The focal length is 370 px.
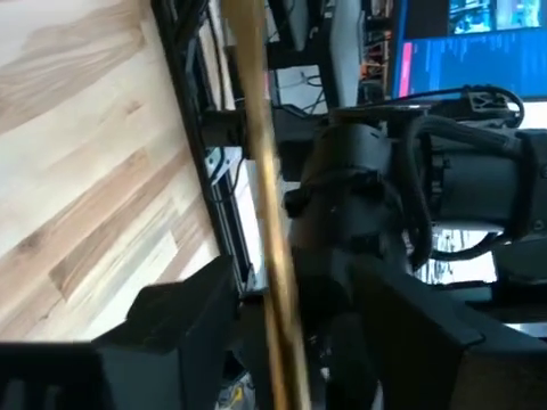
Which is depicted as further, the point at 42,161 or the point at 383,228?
the point at 42,161

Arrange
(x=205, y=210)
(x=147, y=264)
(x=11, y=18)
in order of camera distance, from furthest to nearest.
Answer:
(x=205, y=210) → (x=147, y=264) → (x=11, y=18)

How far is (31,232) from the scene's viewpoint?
0.325 metres

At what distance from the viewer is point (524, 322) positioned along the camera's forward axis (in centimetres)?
11.9

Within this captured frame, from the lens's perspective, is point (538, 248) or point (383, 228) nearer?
point (538, 248)

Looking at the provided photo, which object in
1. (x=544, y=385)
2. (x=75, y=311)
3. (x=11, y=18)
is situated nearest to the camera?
(x=544, y=385)

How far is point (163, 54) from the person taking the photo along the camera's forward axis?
50.0 cm

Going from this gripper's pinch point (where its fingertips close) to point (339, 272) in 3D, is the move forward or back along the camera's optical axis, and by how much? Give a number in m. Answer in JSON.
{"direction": "forward", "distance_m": 0.030}

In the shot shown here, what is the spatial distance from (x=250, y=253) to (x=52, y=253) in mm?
507

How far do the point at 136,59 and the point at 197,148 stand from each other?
0.167 m

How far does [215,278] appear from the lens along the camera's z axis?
86mm

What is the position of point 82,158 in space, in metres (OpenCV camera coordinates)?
(-0.200, -0.048, 0.377)

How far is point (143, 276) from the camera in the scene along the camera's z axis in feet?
1.588

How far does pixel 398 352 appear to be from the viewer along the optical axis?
0.079 m

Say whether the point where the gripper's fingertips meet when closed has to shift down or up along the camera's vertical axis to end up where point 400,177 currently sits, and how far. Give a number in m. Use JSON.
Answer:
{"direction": "up", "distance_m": 0.033}

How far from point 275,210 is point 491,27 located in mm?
1219

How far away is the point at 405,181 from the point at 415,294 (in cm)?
12.4

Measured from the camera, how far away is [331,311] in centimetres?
14.1

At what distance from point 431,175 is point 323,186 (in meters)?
0.060

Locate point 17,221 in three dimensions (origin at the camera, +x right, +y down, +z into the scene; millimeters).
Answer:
(-224, 14, 311)

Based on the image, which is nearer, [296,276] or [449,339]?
[449,339]

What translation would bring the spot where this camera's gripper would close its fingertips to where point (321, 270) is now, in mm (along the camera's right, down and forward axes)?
(12, 6, 31)

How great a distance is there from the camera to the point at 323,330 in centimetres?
14.0

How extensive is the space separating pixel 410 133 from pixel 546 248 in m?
0.113

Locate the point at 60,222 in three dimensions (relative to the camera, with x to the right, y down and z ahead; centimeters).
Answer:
(-21.0, 1.7, 35.5)

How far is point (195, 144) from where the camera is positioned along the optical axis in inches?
22.70

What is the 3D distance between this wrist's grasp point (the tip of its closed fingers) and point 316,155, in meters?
0.114
